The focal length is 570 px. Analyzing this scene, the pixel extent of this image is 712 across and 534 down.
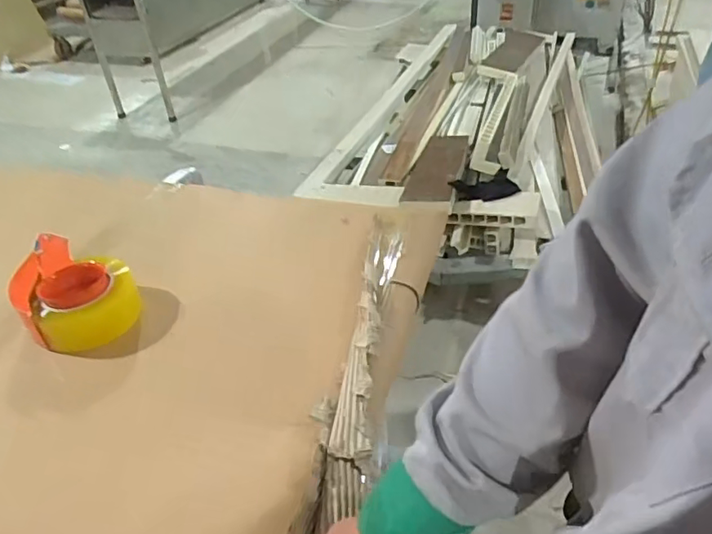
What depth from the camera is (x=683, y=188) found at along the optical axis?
22.9 cm

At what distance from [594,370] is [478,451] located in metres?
0.088

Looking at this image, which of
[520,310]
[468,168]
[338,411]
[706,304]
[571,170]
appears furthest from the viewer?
[571,170]

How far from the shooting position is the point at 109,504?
53.5 centimetres

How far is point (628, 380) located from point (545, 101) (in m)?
2.206

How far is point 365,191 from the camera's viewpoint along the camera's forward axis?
1746 millimetres

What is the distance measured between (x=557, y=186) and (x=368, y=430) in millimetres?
1649

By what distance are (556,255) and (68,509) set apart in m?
0.486

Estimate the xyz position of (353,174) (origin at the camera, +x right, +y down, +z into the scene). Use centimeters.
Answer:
(-0.6, -34.2, 209.7)

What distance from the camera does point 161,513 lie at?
0.519m

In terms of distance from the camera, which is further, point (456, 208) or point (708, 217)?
point (456, 208)

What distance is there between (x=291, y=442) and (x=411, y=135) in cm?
161.0

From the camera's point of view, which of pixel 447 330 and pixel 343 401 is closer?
pixel 343 401

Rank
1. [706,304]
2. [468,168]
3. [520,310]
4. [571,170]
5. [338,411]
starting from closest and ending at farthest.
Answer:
[706,304], [520,310], [338,411], [468,168], [571,170]

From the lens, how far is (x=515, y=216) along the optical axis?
1535mm

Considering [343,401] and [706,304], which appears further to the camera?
[343,401]

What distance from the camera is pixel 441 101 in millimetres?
2280

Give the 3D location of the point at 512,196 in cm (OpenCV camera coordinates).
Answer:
(43.7, -19.7, 156.8)

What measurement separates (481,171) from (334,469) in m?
1.395

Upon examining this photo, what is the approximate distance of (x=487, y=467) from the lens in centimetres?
35.0

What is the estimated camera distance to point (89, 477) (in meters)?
0.559

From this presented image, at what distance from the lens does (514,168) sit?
180.9 centimetres

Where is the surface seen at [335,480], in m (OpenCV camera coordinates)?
(-0.018, 0.190, 0.507)
